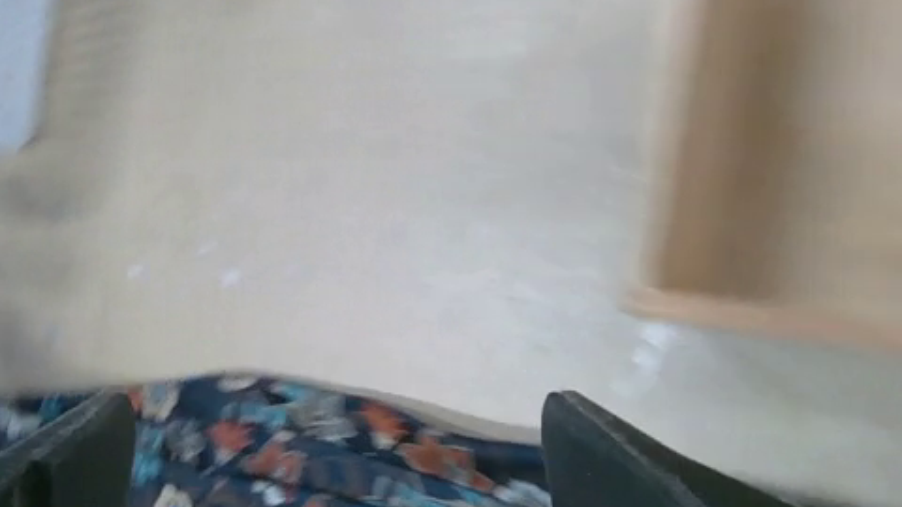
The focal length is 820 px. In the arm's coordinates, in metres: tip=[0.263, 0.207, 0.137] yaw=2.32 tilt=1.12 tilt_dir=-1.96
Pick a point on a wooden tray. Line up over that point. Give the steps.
Wooden tray: pixel (891, 132)
Where the gripper would land: (622, 391)
Offset right in the image: about 0.072 m
Offset up in the image: about 0.066 m
Image right, in the arm's axes = (cos(yaw), sin(yaw)) = (cos(2.32), sin(2.32)) = (-0.681, 0.732)
Image up, in the arm's axes = (-sin(yaw), cos(yaw)) = (-0.732, -0.681)
Move = offset right * image right + offset up * image up = 0.072 * (-0.681, 0.732) + 0.066 * (-0.732, -0.681) = (-0.097, 0.008) m
New position = tip + move = (0.263, 0.207) + (-0.097, 0.008) = (0.166, 0.215) m
Distance to move = sqrt((-0.097)^2 + 0.008^2) = 0.097 m
Lined up before the move (within 0.02 m)? 0.097 >= 0.02, so no
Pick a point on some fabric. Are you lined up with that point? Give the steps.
Fabric: pixel (294, 470)
Where the gripper would land: (622, 391)
Offset right in the image: about -0.135 m
Offset up in the image: about -0.033 m
Image right, in the arm's axes = (cos(yaw), sin(yaw)) = (cos(2.32), sin(2.32)) = (-0.681, 0.732)
Image up, in the arm's axes = (-sin(yaw), cos(yaw)) = (-0.732, -0.681)
Move = offset right * image right + offset up * image up = -0.135 * (-0.681, 0.732) + (-0.033) * (-0.732, -0.681) = (0.116, -0.076) m
New position = tip + move = (0.263, 0.207) + (0.116, -0.076) = (0.379, 0.131) m
Distance to move = sqrt(0.116^2 + (-0.076)^2) = 0.139 m
Lined up (within 0.02 m)? 0.139 >= 0.02, so no
